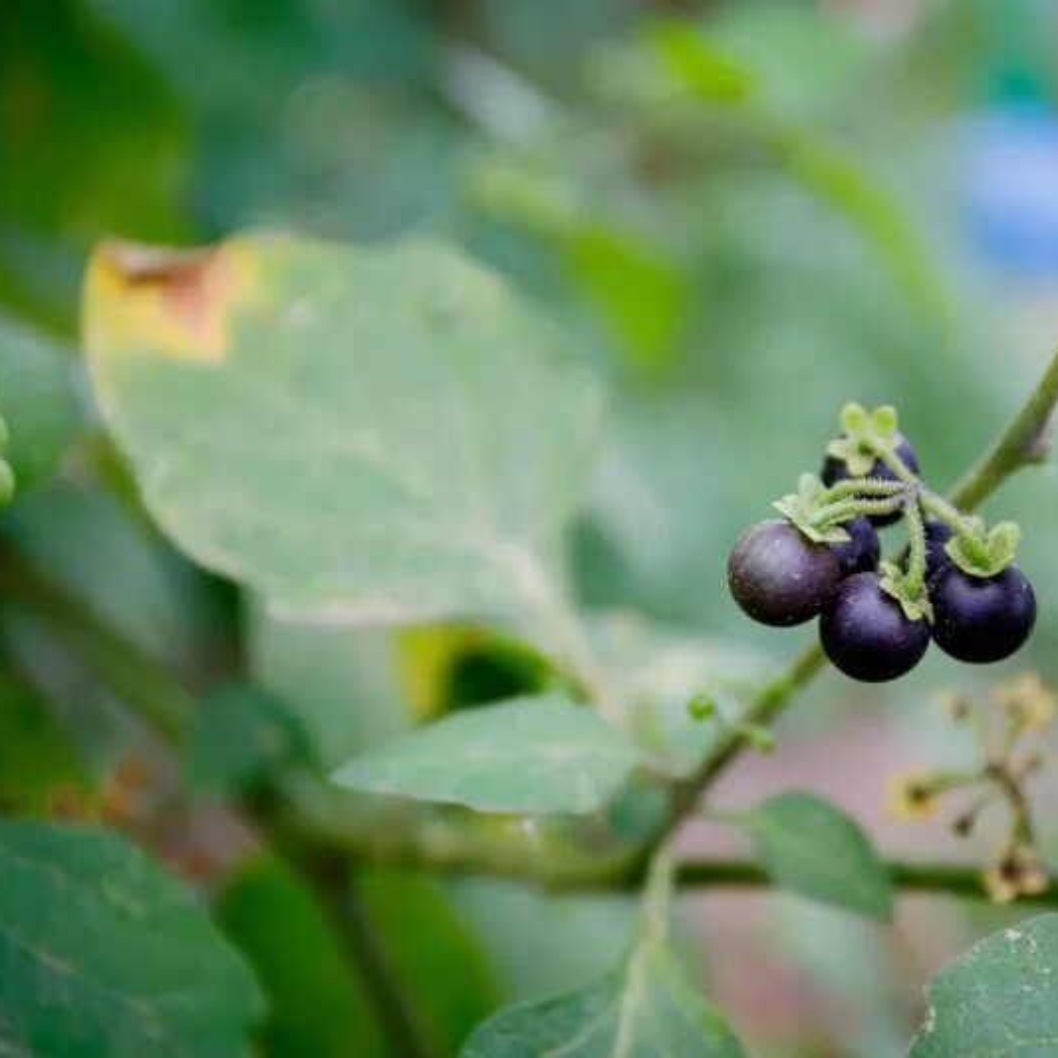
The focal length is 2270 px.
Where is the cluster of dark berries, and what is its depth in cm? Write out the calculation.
Position in the image: (868, 588)
Opposite edges: (757, 525), (1031, 628)
Apparent span = √((1031 - 757)² + (628 - 525)²) = 293 px
True span ≈ 2.0 cm
Distance = focal length · true span / apparent span = 2270 · 2.0 / 293 = 15.5 cm
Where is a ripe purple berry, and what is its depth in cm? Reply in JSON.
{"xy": [781, 574], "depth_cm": 15.6}
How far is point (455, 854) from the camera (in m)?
0.238
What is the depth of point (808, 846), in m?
0.196
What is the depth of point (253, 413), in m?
0.222
